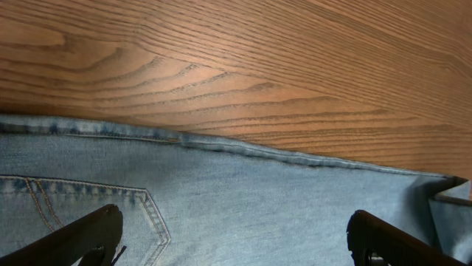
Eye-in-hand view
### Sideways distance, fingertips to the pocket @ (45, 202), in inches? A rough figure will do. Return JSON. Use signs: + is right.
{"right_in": -6}

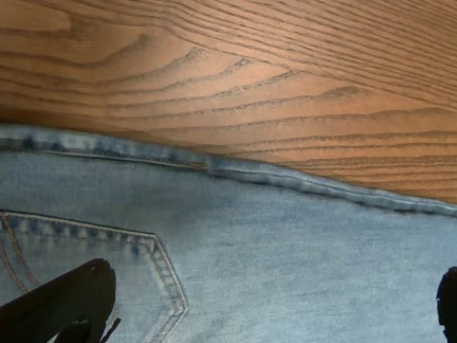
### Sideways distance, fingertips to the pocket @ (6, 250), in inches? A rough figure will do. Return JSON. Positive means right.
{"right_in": -6}

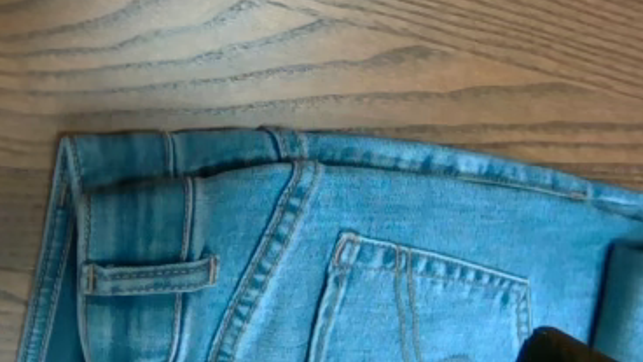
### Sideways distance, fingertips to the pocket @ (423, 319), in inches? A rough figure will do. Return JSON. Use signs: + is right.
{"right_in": 3}

